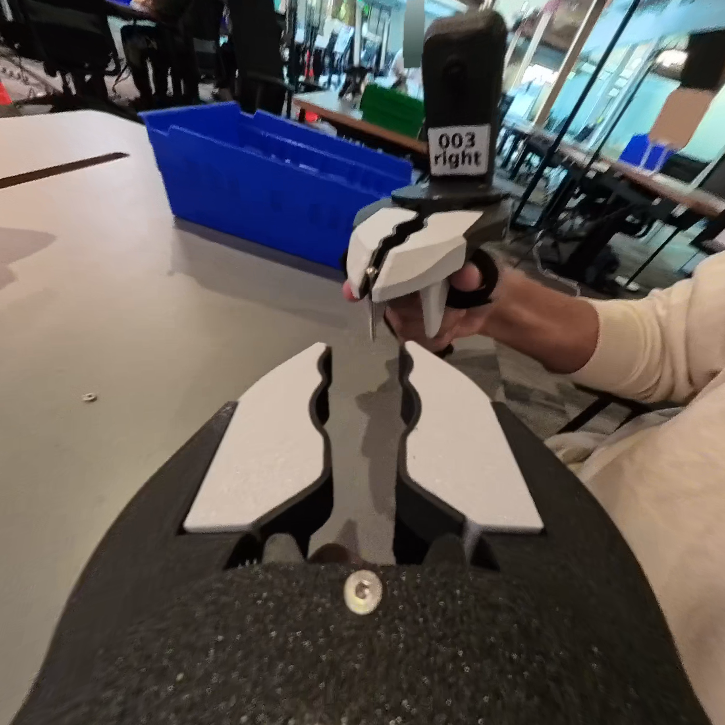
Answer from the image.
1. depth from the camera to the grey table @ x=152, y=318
280 mm, roughly.
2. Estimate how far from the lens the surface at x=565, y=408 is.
Close to 1489 mm.
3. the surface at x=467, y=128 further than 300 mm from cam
No
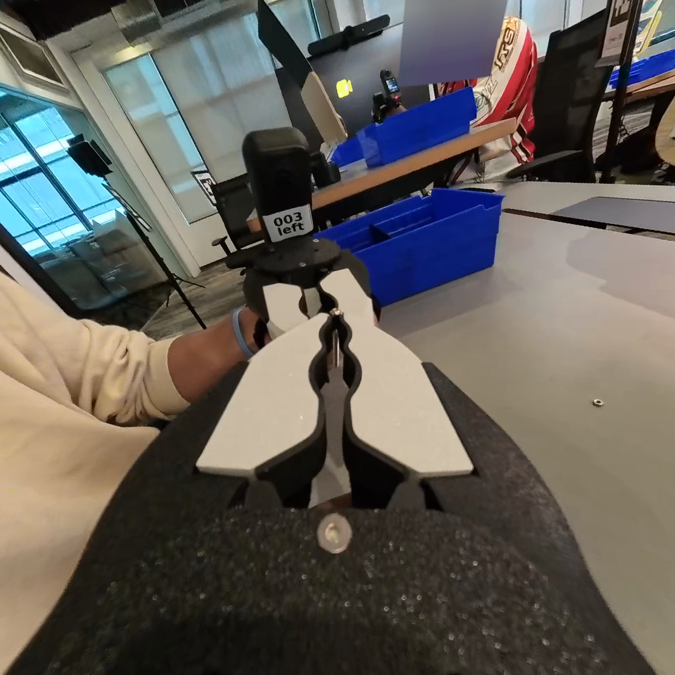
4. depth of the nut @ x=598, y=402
223 mm, roughly.
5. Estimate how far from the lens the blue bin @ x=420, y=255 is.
Close to 412 mm.
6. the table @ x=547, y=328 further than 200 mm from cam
Yes
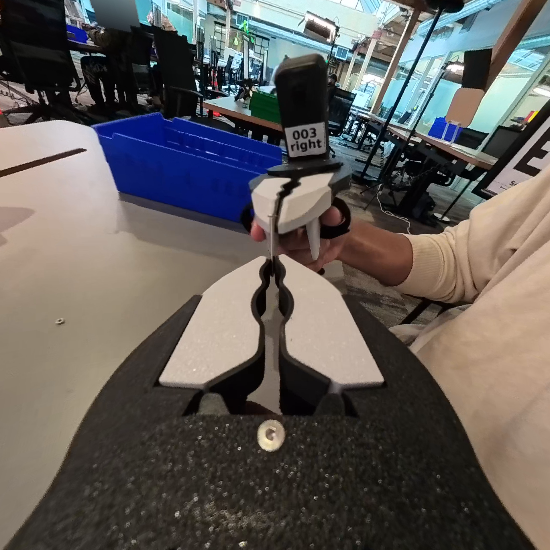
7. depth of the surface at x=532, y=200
291 mm, roughly.
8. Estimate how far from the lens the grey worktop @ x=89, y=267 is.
Close to 279 mm.
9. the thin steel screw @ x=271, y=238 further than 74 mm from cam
Yes
